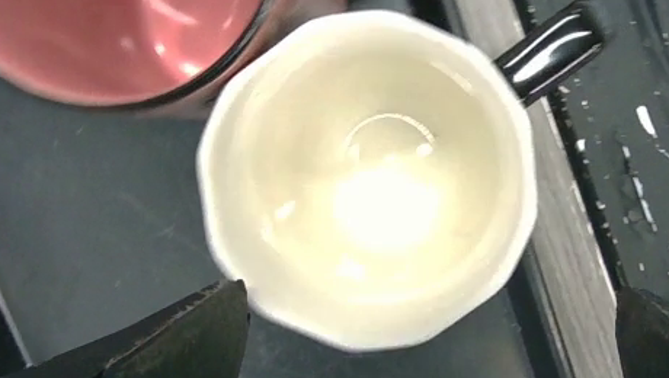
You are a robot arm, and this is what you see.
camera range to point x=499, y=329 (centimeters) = 27
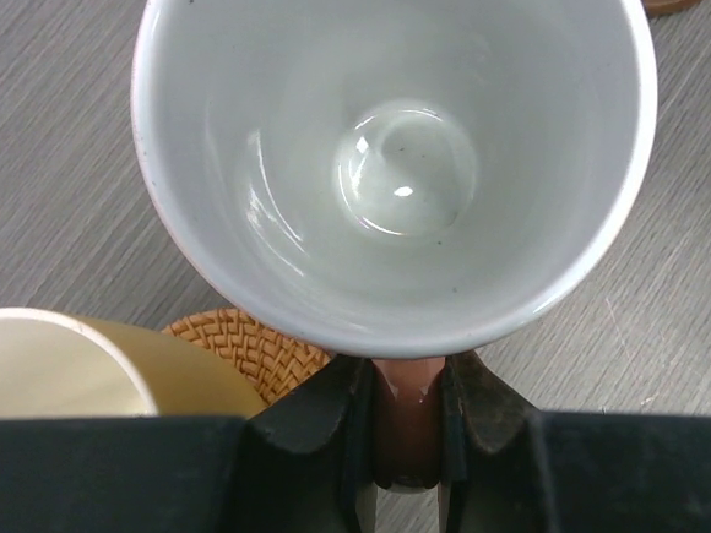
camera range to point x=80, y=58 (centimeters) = 27
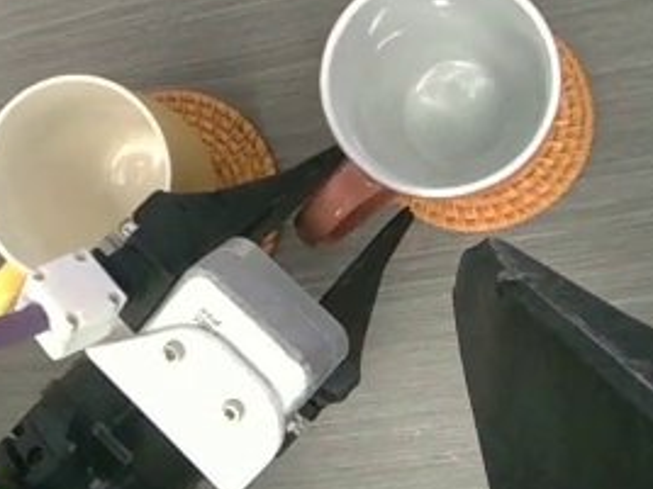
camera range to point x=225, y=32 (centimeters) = 50
